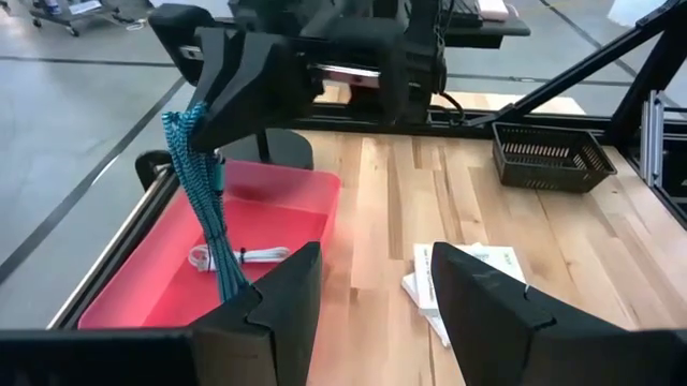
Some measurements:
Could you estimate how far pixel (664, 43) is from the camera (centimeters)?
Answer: 50.9 cm
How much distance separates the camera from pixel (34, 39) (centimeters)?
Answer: 326.7 cm
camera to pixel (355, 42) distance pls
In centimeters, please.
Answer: 18.2 cm
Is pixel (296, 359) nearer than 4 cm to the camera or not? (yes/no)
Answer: no
